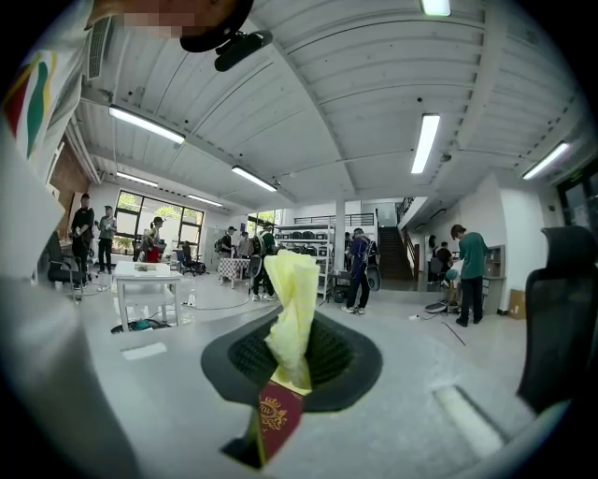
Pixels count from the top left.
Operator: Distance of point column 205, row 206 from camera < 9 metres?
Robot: yes
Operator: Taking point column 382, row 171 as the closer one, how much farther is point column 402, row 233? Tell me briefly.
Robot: Approximately 2.07 metres.
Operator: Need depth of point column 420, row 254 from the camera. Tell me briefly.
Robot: Depth: 4.14 metres.
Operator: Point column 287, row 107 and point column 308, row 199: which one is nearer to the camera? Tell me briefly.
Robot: The closer one is point column 287, row 107.
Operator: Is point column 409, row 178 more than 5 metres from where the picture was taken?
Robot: no
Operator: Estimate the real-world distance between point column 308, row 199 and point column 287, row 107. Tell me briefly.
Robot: It comes to 2.79 metres.
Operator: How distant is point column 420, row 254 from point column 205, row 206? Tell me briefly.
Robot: I get 8.30 metres.
